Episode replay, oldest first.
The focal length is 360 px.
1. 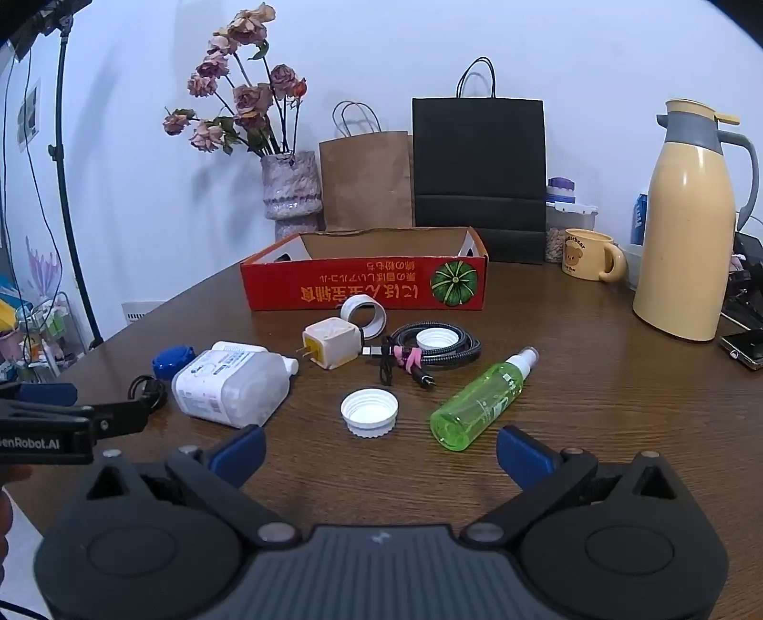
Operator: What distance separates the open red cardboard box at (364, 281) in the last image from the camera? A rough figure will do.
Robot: approx. 431 mm
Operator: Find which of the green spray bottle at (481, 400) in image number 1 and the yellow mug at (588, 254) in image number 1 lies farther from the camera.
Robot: the yellow mug
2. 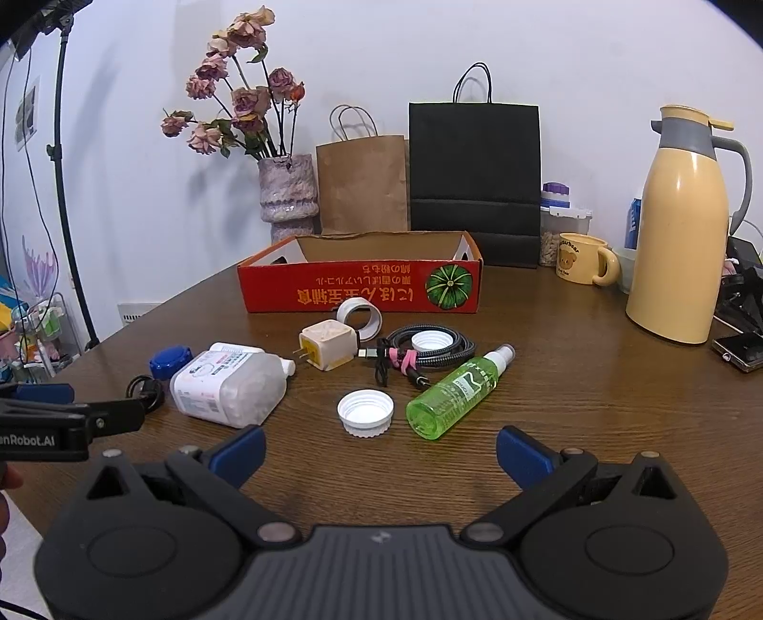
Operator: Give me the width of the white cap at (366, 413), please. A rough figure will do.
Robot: approx. 40 mm
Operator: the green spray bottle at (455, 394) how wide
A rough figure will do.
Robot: approx. 31 mm
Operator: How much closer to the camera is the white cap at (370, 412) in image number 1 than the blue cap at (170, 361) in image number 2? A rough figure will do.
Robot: 80 mm
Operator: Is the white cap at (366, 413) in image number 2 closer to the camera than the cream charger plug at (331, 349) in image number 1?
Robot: yes
